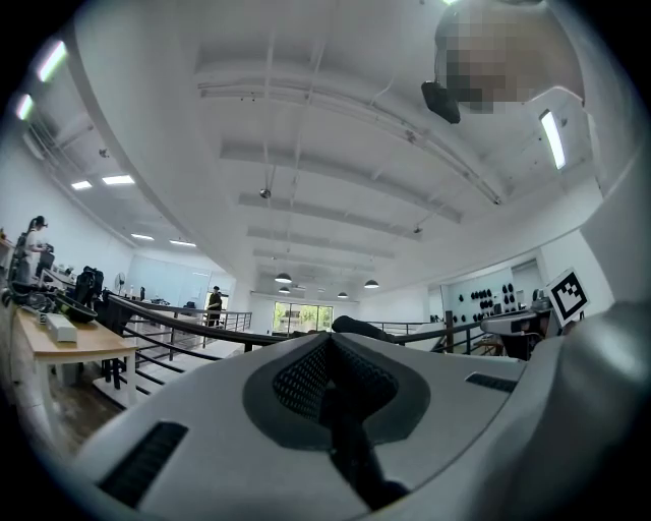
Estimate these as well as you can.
The depth of the spot at pixel (439, 216) is 3.36 meters.
The photo places the spot at pixel (313, 139) at a depth of 2.03 meters.
The spot at pixel (360, 272) and the spot at pixel (382, 164) differ in depth, and the closer of them is the spot at pixel (382, 164).
In camera coordinates, the spot at pixel (321, 222) has a depth of 4.29 meters.
Of the spot at pixel (300, 135) and the spot at pixel (267, 319), the shallower in depth is the spot at pixel (300, 135).
The distance of the spot at pixel (267, 319) from the spot at pixel (300, 135) is about 6.50 meters.
The Euclidean distance from the spot at pixel (439, 216) to the spot at pixel (321, 222) measures 3.18 meters.
